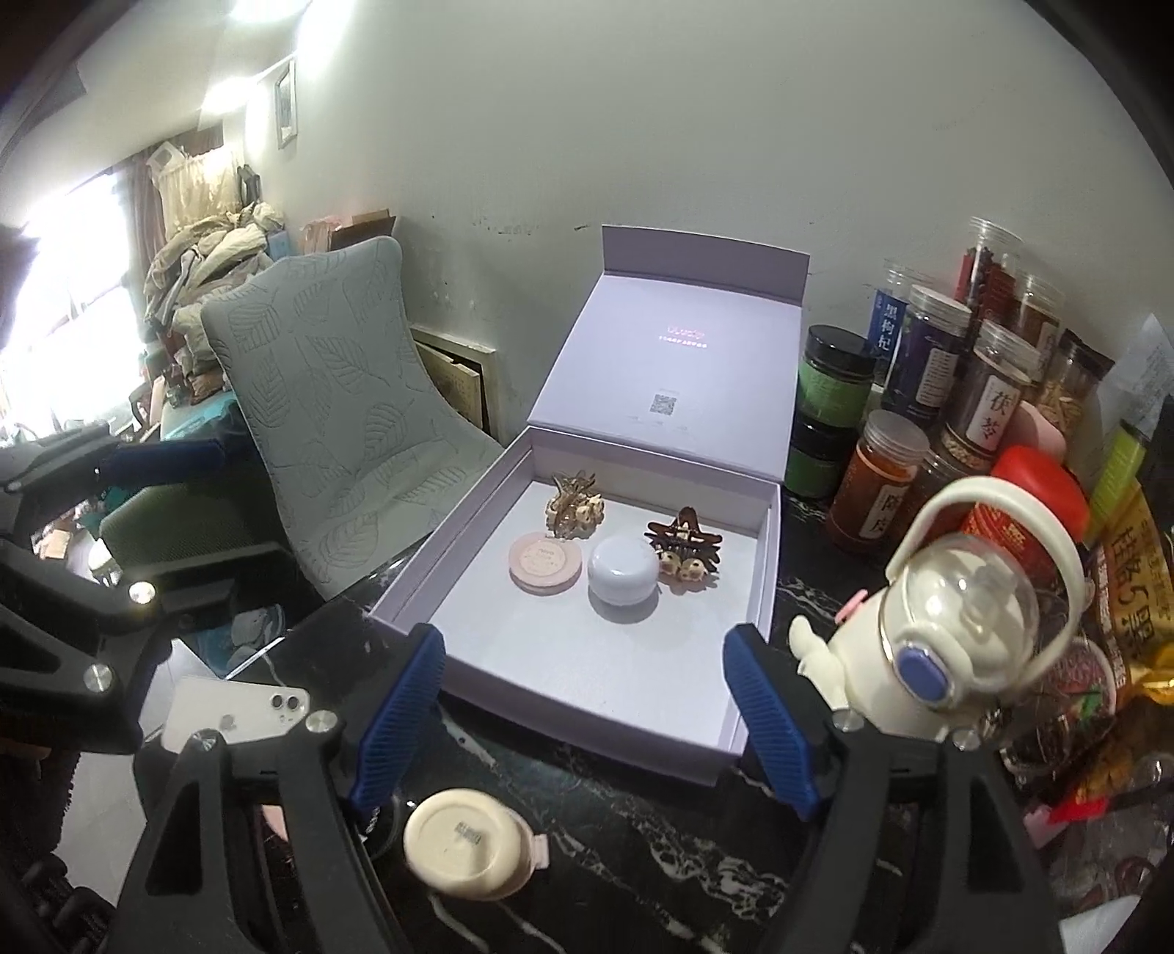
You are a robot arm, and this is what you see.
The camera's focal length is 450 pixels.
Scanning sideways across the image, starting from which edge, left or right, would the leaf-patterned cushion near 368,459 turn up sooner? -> left
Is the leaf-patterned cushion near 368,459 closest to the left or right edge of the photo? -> left
